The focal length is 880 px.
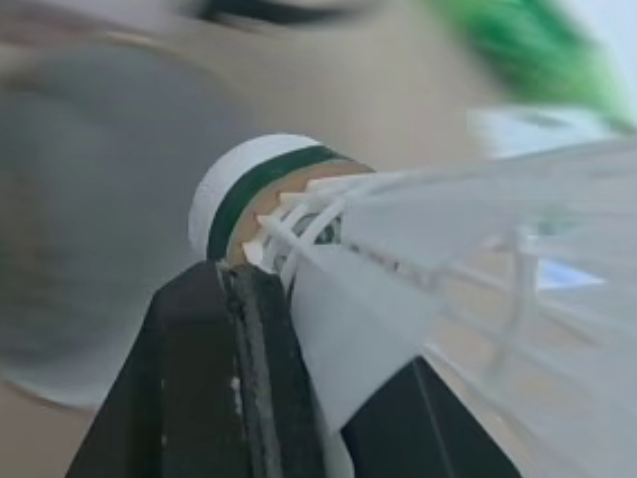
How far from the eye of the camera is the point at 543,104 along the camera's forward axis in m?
0.62

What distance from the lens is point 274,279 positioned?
0.08 metres

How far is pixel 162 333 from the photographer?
2.82 inches

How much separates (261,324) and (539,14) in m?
0.58

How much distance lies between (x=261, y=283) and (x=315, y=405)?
14 mm

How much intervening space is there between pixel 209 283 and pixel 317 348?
11 mm

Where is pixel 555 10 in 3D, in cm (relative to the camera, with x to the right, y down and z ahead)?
(15.6, -15.4, 61.5)

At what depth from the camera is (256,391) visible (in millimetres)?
67

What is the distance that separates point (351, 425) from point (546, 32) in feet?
1.90

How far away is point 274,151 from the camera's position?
0.385 feet

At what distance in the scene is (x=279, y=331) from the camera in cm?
7.4

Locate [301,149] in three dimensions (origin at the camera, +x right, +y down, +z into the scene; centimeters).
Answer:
(-0.3, -1.2, 11.8)

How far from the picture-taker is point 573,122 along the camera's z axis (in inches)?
23.69

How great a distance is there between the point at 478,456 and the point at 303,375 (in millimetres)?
14

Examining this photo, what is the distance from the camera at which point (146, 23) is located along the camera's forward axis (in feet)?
0.65

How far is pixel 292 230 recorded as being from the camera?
9.4 centimetres

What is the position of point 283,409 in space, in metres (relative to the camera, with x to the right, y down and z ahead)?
(-0.003, 0.013, 0.066)
